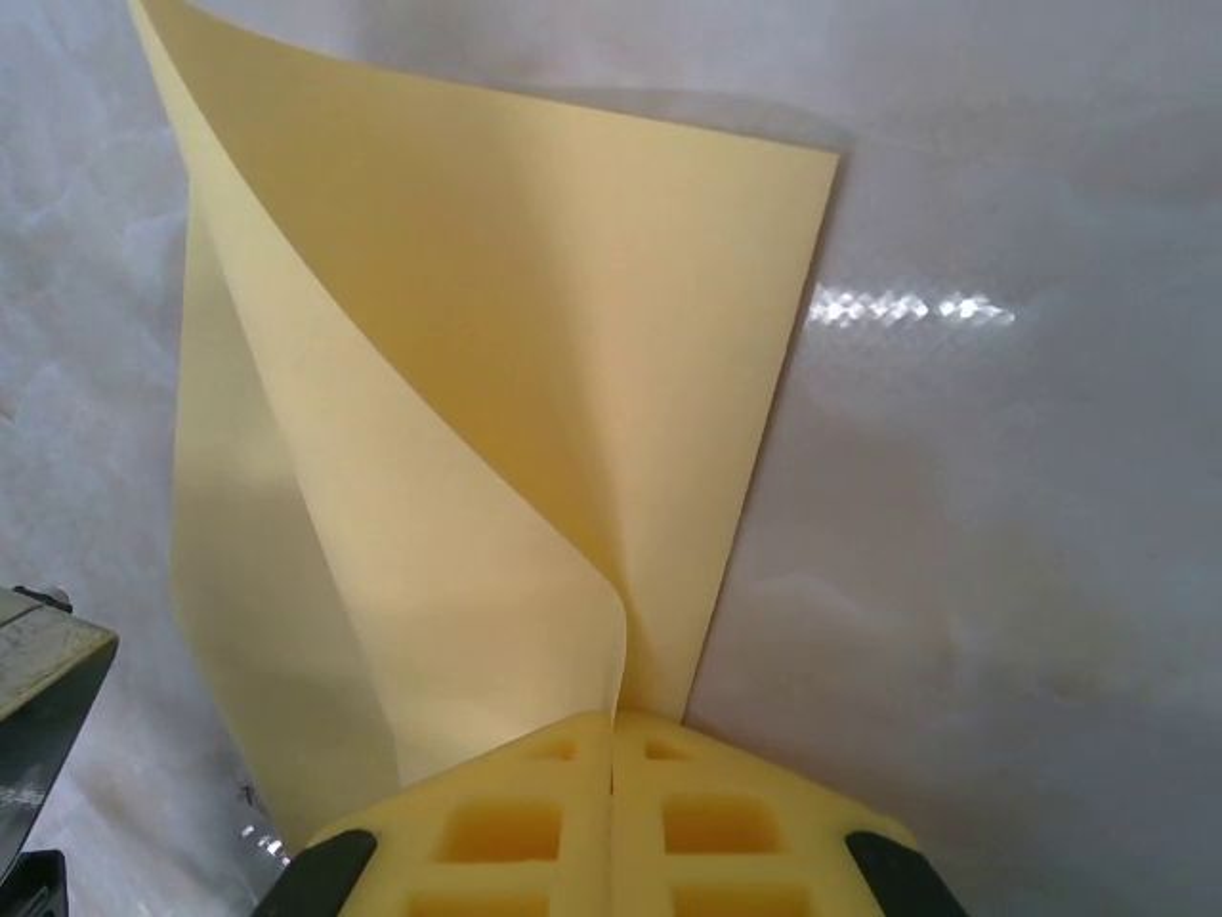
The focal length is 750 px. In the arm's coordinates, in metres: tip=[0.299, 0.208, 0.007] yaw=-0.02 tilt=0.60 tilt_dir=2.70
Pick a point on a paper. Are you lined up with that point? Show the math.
Paper: at (516, 383)
Going straight down, the gripper lands at: (624, 743)
Gap right in the picture ~ -0.010 m
Gap up in the picture ~ 0.046 m
Picture right, in the arm's axes = (cos(yaw), sin(yaw)) = (cos(-0.02), sin(-0.02)) = (1.000, -0.020)
Picture up, in the arm's axes = (-sin(yaw), cos(yaw)) = (0.020, 1.000)
Move = gap right * picture right + gap up * picture up = -0.010 * (1.000, -0.020) + 0.046 * (0.020, 1.000) = (-0.009, 0.046) m
Target = tip + move = (0.299, 0.208) + (-0.009, 0.046) = (0.290, 0.254) m
Length of the move = sqrt((-0.009)**2 + 0.046**2) = 0.047 m
Lined up (within 0.02 m)? 0.047 >= 0.02, so no
